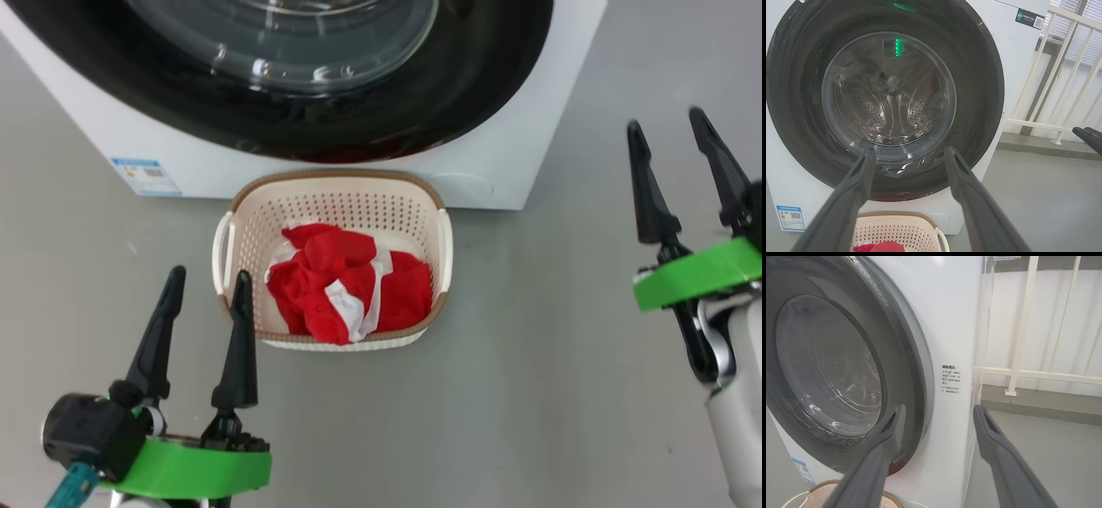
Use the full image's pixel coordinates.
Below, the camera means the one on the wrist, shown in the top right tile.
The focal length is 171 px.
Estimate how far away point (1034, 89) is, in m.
1.586
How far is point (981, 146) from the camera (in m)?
0.408
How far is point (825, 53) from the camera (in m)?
0.329
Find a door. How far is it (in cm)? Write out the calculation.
Location: (797, 104)
Edges: (767, 100), (1001, 100)
Apparent size = 1001 - 767 = 234 px
True size ≈ 48.4 cm
Depth = focal length · true size / apparent size = 171 · 48.4 / 234 = 35.4 cm
